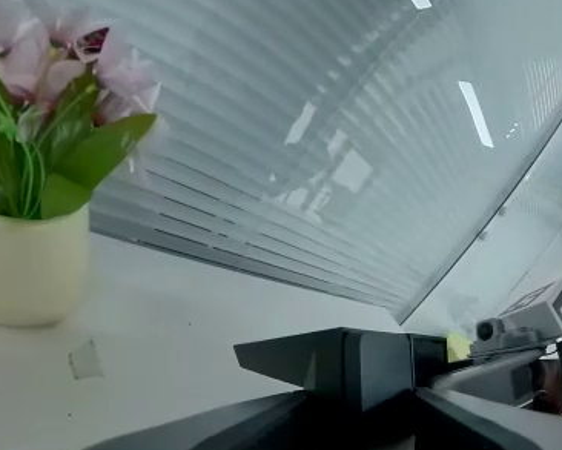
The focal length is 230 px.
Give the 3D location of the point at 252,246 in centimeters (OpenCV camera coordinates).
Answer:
(-4.5, 3.3, 38.1)

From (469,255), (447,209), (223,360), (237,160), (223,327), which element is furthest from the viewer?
(469,255)

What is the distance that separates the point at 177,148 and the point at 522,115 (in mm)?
705

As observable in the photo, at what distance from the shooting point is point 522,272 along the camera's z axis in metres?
0.878

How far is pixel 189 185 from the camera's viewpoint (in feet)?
1.025

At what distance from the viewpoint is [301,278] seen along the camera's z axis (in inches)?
17.31

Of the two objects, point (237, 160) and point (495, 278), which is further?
point (495, 278)

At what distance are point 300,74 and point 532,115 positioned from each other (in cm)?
59.8

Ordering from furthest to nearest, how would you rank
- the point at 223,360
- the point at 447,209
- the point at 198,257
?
1. the point at 447,209
2. the point at 198,257
3. the point at 223,360

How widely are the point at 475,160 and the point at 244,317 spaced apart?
55.1cm

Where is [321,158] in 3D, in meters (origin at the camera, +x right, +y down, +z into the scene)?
(0.055, -0.097, 0.341)

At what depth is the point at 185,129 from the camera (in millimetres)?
281

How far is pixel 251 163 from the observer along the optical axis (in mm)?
322

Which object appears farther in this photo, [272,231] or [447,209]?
[447,209]

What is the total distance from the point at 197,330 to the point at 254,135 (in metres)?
0.240

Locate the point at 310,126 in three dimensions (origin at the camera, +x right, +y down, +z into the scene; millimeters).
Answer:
(35, -134, 316)

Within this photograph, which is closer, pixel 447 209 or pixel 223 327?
pixel 223 327

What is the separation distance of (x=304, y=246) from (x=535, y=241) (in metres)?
1.250

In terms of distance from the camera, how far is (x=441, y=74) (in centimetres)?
30.3

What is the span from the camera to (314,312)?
1.284 ft

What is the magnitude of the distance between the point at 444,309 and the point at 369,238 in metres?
0.548

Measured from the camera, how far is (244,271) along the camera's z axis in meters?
0.395

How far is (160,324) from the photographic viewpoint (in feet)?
0.775
